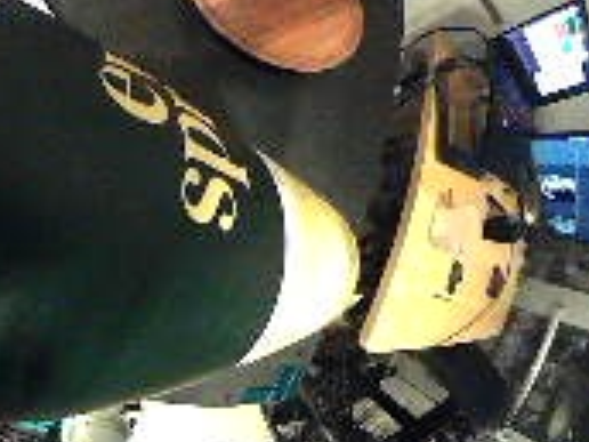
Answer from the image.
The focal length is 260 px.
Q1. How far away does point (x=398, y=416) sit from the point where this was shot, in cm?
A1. About 126.5 centimeters

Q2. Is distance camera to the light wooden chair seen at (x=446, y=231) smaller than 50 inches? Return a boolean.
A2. True

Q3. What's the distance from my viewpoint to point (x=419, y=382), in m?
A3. About 1.766 meters

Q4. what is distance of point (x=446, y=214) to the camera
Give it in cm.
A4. About 52.6 centimeters

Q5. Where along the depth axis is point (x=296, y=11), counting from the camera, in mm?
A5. About 273 millimeters

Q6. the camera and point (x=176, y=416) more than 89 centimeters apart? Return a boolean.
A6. True

